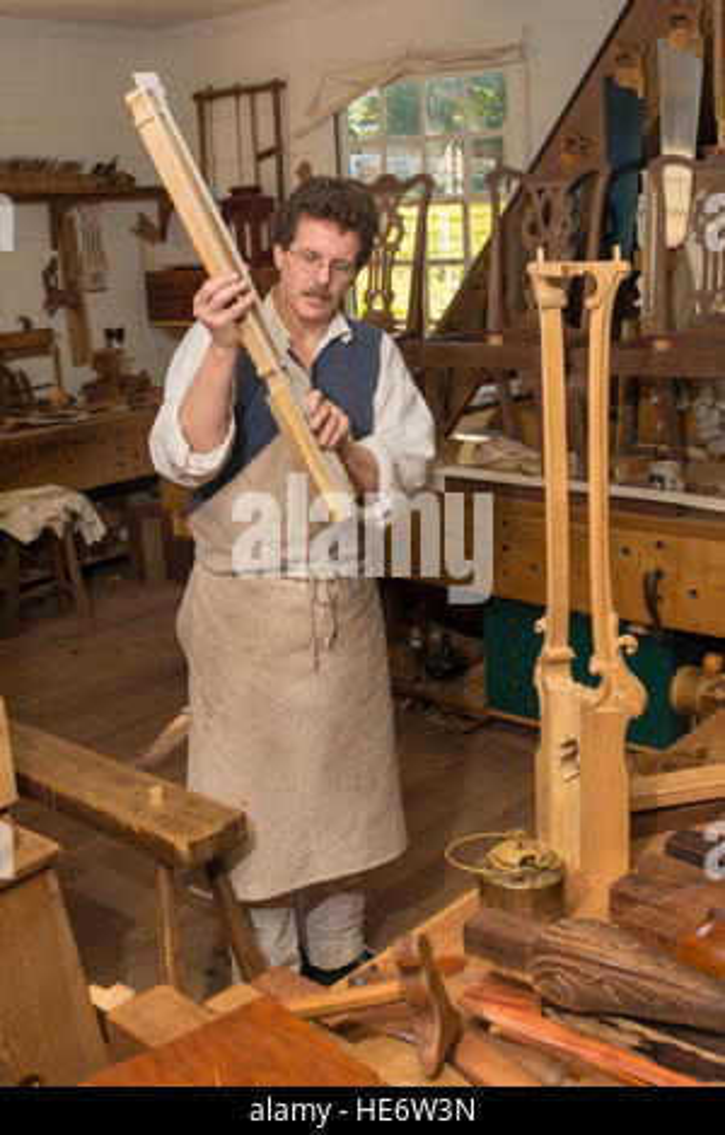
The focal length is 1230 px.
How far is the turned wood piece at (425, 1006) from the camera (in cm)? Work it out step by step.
Opposite edges: (411, 936), (445, 1064)
Actual size: about 14.1 cm
Apparent size = sqrt((445 - 411)^2 + (1064 - 936)^2) = 132 px
Distance from the camera = focal length * actual size / apparent size = 1230 * 14.1 / 132 = 131.4 cm
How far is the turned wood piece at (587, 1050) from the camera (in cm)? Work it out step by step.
Opposite edges: (484, 976), (692, 1085)
Actual size: about 25.9 cm
Apparent size = sqrt((692 - 484)^2 + (1085 - 976)^2) = 235 px
Distance from the camera = focal length * actual size / apparent size = 1230 * 25.9 / 235 = 135.6 cm
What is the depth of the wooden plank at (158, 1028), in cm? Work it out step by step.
Opposite edges: (110, 1052), (212, 1013)
Actual size: about 11.7 cm
Apparent size = sqrt((212 - 110)^2 + (1052 - 1013)^2) = 109 px
Distance from the camera = focal length * actual size / apparent size = 1230 * 11.7 / 109 = 132.0 cm
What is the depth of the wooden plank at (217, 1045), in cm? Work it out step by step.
Opposite edges: (86, 1083), (378, 1083)
Actual size: about 27.6 cm
Apparent size = 378 - 86 = 292 px
Distance from the camera = focal length * actual size / apparent size = 1230 * 27.6 / 292 = 116.3 cm
